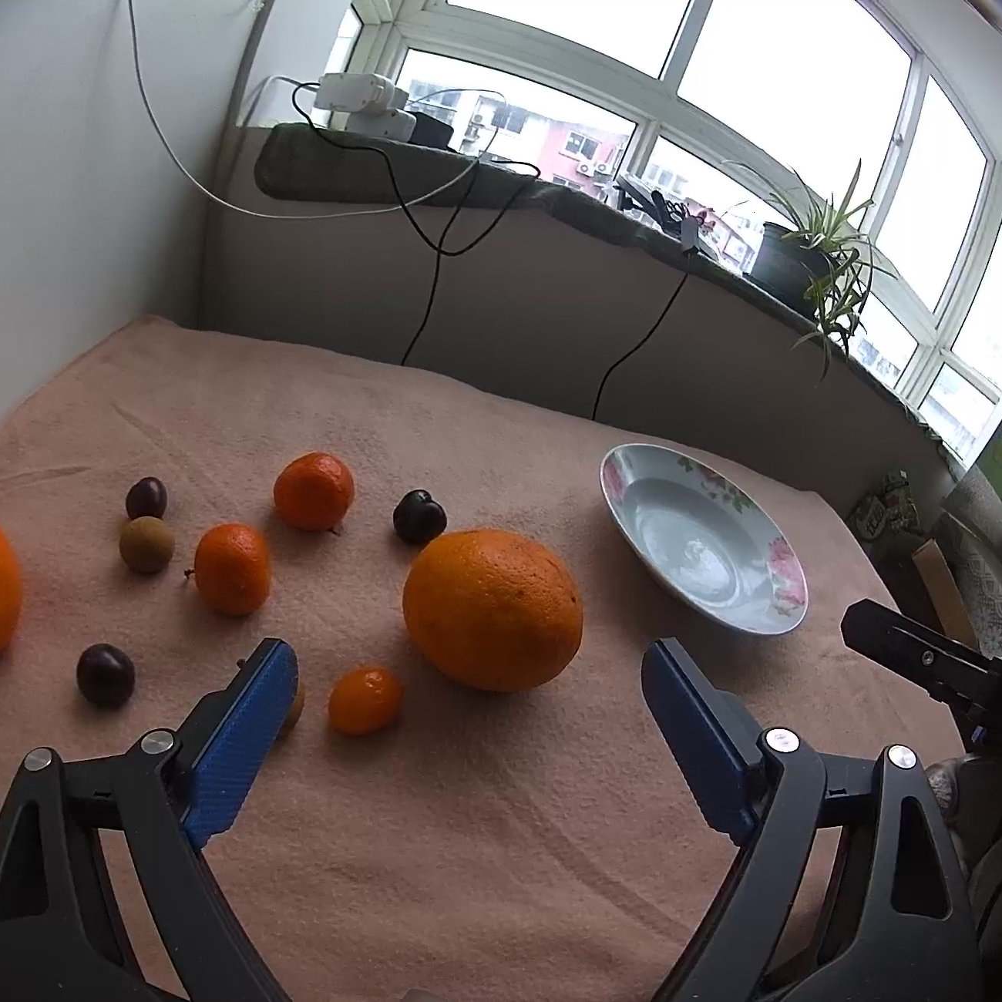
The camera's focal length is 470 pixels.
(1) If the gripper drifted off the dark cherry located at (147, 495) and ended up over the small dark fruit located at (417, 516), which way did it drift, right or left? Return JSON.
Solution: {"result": "right"}
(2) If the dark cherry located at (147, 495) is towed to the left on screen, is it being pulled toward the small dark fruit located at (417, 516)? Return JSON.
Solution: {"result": "no"}
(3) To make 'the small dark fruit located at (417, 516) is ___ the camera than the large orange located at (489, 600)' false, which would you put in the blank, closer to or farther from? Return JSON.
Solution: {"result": "closer to"}
